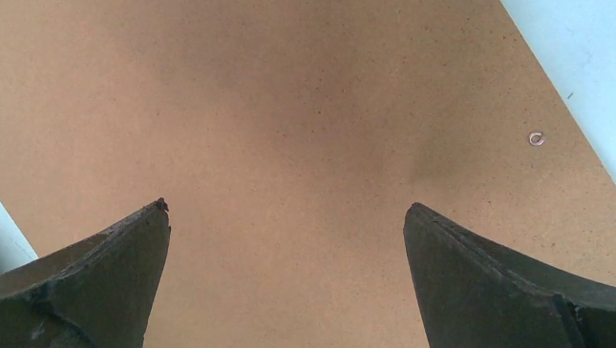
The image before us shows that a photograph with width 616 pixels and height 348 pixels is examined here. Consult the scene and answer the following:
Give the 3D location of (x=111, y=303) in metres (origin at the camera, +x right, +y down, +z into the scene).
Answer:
(-0.048, 0.032, 0.098)

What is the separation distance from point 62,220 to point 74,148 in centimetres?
5.4

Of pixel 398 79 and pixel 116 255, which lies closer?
pixel 116 255

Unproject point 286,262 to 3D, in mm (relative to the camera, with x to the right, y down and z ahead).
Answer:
(-11, 43, 200)

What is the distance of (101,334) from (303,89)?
4.50 inches

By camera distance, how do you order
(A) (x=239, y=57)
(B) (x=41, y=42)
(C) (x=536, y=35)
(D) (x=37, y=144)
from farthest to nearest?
(D) (x=37, y=144) > (B) (x=41, y=42) > (A) (x=239, y=57) > (C) (x=536, y=35)

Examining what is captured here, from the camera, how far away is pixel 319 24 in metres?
0.159

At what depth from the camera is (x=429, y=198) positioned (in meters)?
0.166

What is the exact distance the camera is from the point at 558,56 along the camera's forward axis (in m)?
0.136

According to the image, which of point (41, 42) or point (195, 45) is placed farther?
point (41, 42)

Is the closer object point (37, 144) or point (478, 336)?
point (478, 336)

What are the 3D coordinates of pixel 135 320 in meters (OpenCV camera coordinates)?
(-0.049, 0.042, 0.115)

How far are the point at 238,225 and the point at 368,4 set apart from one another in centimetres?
11.7

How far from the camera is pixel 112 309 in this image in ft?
0.326

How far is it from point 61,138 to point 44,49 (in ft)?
0.163

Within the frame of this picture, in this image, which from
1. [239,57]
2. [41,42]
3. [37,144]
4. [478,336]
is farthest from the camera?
[37,144]

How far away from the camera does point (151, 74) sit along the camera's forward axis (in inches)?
7.59

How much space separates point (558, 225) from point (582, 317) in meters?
0.103

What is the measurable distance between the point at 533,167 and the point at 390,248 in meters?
0.064

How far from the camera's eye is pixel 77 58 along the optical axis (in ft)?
0.673

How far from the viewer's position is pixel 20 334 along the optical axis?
0.212 ft

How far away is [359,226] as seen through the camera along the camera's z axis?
0.180 meters

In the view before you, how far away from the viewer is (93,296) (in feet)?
0.294
